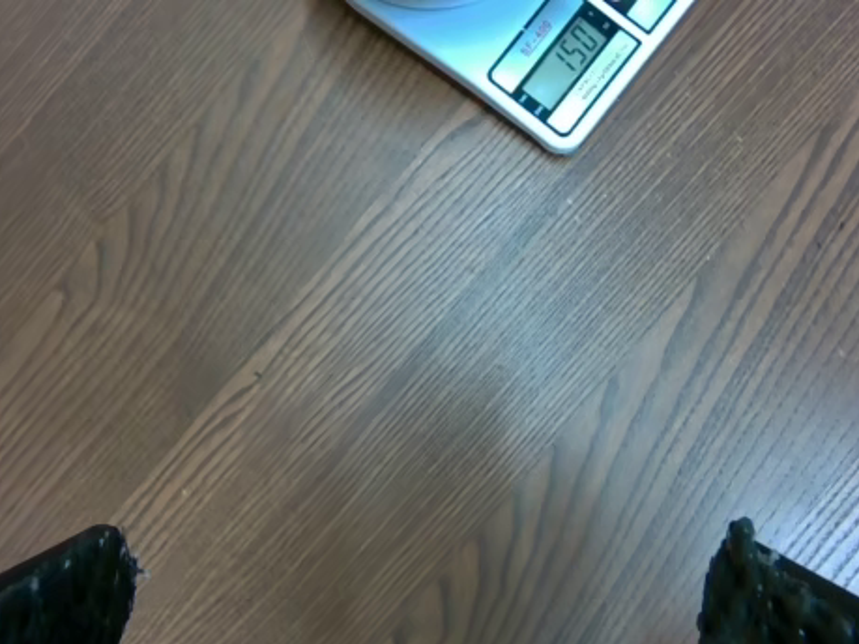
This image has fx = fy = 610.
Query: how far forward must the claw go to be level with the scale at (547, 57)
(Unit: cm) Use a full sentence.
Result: Measured along the approach axis, the fingertips are short of the scale at (547, 57) by 29.2cm.
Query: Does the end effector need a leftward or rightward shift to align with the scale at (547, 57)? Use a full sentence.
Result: In the photo, the scale at (547, 57) is found to the right of the gripper.
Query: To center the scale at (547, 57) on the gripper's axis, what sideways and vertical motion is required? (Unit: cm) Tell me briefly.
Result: Move the gripper 6.8cm to the right and 6.5cm up.
